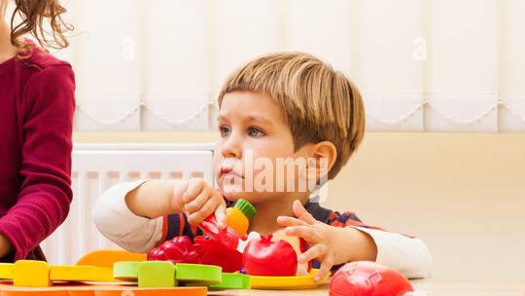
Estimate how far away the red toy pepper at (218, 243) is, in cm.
140.4
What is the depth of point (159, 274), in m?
1.216
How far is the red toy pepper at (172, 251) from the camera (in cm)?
134.8
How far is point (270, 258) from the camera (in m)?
1.438
